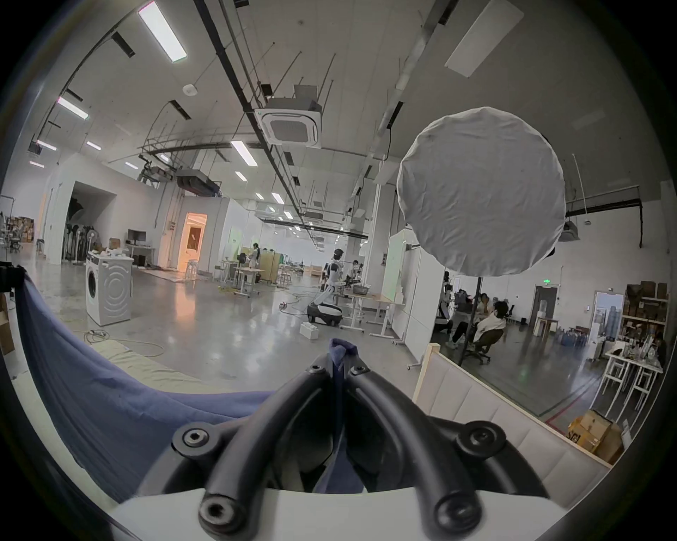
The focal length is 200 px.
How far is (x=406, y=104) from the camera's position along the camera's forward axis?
10.915ft

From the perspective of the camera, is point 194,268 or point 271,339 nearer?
point 271,339

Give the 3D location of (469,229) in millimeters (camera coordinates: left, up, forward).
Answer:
(-621, 198, 808)

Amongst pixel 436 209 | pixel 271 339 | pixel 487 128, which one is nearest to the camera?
pixel 487 128

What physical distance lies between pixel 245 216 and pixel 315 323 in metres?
5.316

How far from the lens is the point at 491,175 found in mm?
606

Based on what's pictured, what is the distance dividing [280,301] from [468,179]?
506.7 cm

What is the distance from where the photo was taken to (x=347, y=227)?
697.7cm

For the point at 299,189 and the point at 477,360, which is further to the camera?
the point at 299,189

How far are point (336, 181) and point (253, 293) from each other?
16.022ft

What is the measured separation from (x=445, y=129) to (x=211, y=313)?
156.49 inches

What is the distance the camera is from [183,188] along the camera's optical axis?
5121 millimetres

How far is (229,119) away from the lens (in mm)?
4172

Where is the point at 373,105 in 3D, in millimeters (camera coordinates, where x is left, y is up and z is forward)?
(-833, 3932, 3667)

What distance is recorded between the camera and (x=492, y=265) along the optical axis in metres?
0.821

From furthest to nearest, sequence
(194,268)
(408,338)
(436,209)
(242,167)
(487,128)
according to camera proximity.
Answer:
1. (242,167)
2. (194,268)
3. (408,338)
4. (436,209)
5. (487,128)

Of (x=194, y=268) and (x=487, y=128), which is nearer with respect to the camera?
(x=487, y=128)

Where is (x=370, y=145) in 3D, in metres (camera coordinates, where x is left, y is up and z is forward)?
(-0.943, 3.757, 5.216)

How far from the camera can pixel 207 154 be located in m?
5.303

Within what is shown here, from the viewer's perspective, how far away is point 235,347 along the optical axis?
7.186 feet

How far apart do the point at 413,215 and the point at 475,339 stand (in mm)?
2934

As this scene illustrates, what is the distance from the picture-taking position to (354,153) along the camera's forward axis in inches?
226.61

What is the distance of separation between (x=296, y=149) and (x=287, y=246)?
3.428 m
